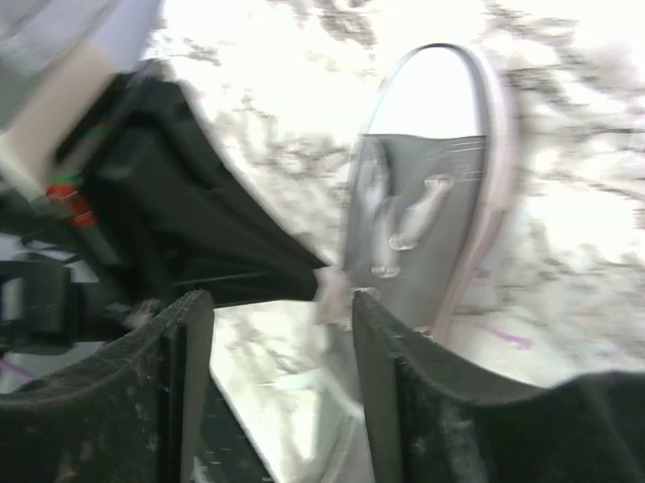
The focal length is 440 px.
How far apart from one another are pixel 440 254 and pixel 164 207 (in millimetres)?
129

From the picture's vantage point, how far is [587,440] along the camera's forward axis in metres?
0.033

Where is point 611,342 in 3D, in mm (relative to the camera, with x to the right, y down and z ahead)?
(127, 45, 199)

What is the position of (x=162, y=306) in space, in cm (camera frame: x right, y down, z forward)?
(-7.7, 3.1, 20.7)

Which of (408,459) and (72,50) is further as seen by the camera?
(72,50)

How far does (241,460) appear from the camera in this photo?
0.341m

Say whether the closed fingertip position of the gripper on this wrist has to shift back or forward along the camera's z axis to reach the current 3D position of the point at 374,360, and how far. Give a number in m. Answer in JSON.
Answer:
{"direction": "back", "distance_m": 0.051}

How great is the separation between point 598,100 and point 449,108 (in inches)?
2.71

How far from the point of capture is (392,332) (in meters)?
0.102

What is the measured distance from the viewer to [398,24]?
294mm

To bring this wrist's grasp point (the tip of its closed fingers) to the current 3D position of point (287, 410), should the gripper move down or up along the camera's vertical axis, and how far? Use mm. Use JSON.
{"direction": "down", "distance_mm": 103}

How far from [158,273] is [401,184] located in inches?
4.85

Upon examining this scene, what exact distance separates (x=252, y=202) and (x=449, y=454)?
15.2 centimetres

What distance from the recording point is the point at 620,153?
0.206 m

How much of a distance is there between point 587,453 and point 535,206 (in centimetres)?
21.5

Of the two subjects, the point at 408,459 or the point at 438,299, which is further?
the point at 438,299

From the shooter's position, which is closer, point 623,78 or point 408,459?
point 408,459

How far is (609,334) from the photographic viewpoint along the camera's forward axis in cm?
20.0

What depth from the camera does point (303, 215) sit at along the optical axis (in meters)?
0.330

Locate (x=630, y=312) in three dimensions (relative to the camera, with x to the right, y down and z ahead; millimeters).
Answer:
(133, 31, 196)

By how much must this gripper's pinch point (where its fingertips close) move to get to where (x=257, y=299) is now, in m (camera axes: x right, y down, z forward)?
(-0.018, 0.009, 0.067)

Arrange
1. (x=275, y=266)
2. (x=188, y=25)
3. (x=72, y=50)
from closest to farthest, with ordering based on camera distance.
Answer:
(x=72, y=50)
(x=275, y=266)
(x=188, y=25)

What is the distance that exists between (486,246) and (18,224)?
22.3 cm

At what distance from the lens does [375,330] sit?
0.342ft

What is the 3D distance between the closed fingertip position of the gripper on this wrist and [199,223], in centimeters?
4.7

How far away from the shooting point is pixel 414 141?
0.726 feet

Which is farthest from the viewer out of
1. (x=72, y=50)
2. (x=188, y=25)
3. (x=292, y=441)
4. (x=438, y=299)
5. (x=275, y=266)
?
(x=188, y=25)
